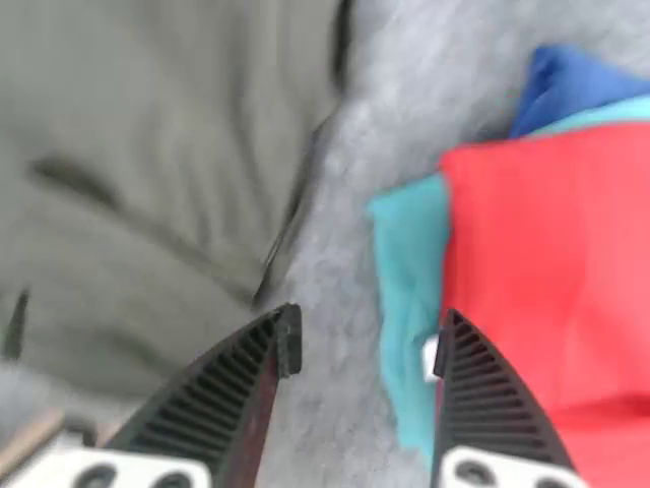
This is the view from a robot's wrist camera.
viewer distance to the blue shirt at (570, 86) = 7.0 in
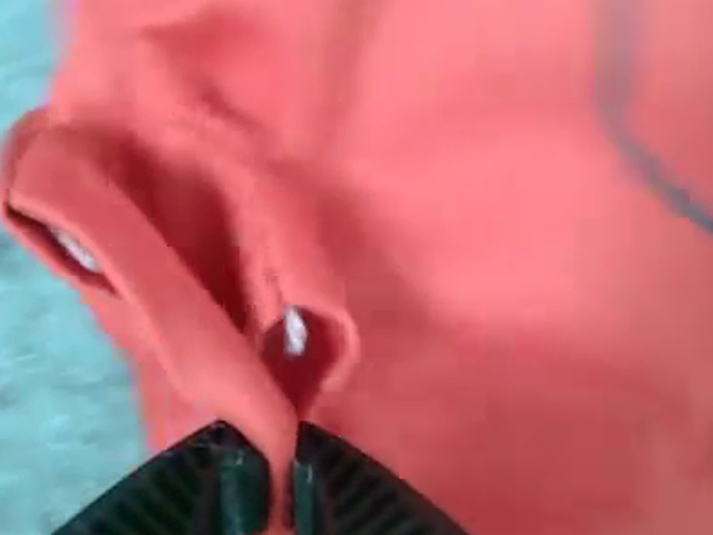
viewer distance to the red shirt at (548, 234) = 5.7 in
